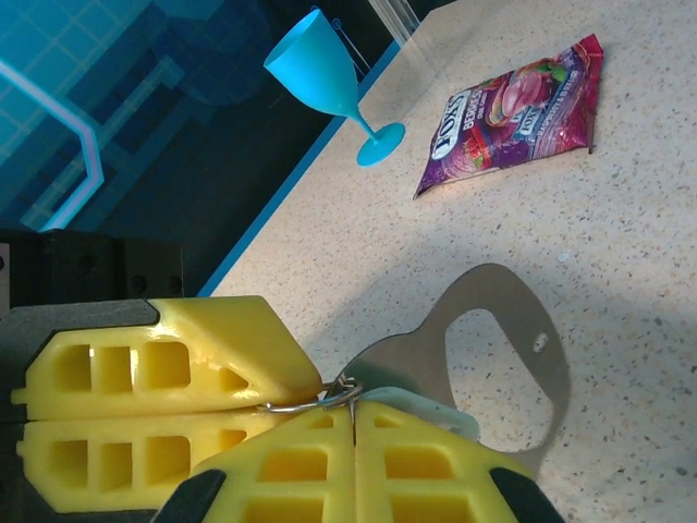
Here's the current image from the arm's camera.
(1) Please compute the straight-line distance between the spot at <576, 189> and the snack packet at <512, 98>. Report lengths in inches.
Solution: approximately 4.3 inches
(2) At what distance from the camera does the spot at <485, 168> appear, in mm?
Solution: approximately 373 millimeters
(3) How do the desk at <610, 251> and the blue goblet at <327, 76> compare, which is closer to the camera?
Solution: the desk
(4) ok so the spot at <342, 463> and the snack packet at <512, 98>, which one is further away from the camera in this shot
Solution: the snack packet at <512, 98>
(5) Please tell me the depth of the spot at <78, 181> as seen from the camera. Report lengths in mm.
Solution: approximately 574 millimeters
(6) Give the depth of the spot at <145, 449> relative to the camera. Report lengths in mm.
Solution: approximately 89 millimeters
